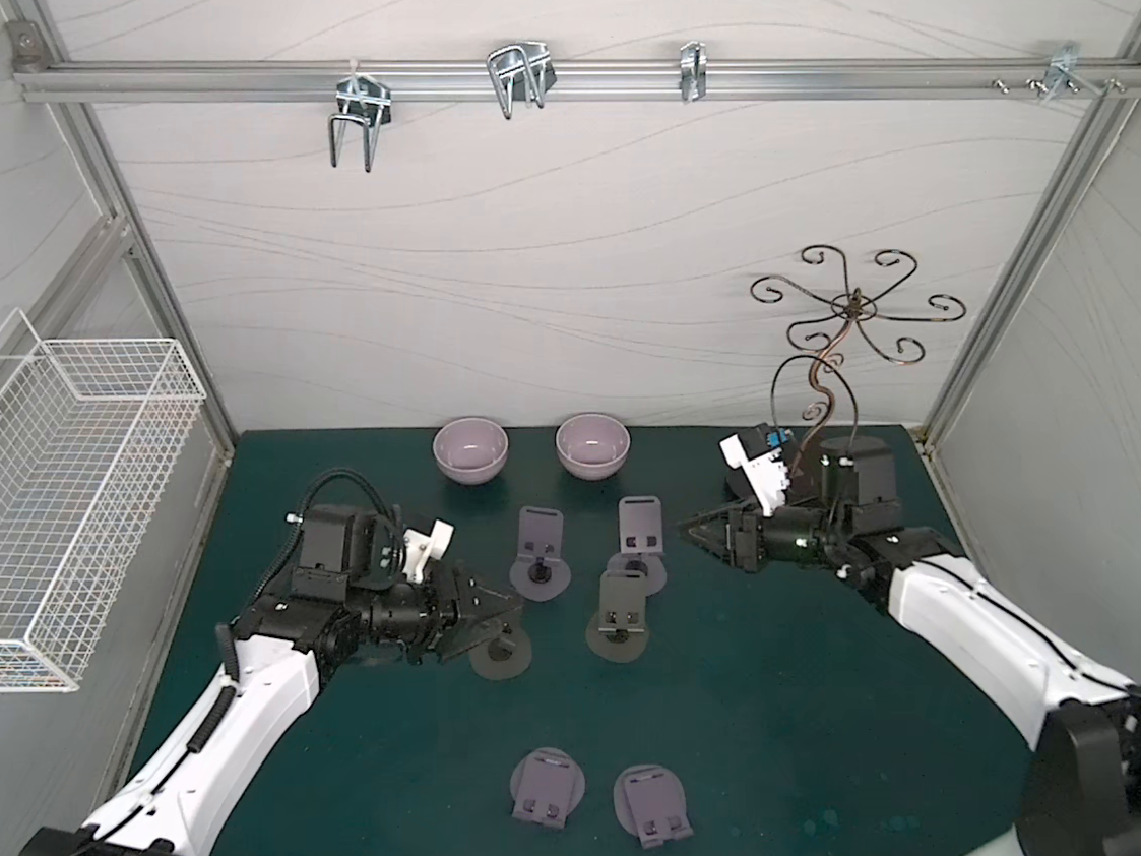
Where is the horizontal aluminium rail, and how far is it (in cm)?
(25, 74), 77.9 cm
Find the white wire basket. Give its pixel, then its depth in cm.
(9, 550), 69.7 cm
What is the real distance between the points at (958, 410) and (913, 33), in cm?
59.4
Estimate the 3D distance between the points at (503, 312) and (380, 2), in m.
0.419
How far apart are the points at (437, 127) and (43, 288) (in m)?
0.482
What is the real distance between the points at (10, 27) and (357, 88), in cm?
35.7
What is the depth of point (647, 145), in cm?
90.6
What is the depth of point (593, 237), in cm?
101.1
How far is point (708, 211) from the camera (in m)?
0.977
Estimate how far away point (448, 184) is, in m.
0.940
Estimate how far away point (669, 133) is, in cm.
89.7
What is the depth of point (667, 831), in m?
0.822
